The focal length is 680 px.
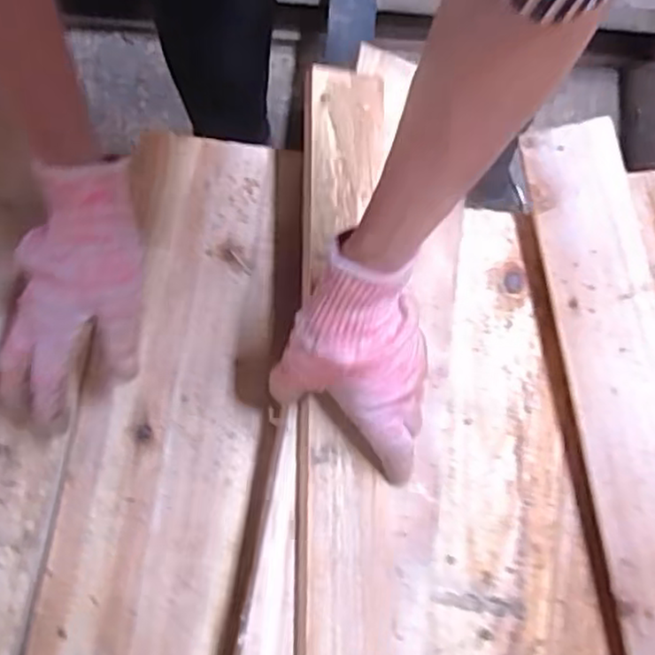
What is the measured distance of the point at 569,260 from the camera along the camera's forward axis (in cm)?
55.4

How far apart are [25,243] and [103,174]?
0.071 m

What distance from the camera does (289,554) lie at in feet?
1.544

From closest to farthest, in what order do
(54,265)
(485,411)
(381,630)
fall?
(54,265), (381,630), (485,411)

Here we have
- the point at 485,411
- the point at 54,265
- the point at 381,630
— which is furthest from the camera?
the point at 485,411

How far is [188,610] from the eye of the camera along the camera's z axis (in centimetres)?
49.9

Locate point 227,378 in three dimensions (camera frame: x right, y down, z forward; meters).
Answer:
(-0.082, 0.042, 0.541)

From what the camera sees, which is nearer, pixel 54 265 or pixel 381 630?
pixel 54 265

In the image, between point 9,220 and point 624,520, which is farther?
point 9,220

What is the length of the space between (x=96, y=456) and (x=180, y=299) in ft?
0.463

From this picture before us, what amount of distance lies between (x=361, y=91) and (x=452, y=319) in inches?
7.76

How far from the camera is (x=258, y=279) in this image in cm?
56.5

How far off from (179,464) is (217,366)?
0.083 m

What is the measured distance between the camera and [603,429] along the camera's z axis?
20.53 inches

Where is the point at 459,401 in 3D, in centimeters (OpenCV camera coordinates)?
(10.3, 5.9, 54.7)

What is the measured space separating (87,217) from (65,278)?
1.54 inches

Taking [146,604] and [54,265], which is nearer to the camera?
[54,265]

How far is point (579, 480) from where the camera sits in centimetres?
53.2

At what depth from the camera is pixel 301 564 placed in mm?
470

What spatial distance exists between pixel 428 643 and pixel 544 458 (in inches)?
6.45

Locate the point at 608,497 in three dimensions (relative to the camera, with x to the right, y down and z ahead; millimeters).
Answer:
(204, 125, 511)

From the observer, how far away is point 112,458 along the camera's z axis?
523 mm

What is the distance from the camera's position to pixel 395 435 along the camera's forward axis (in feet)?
1.505
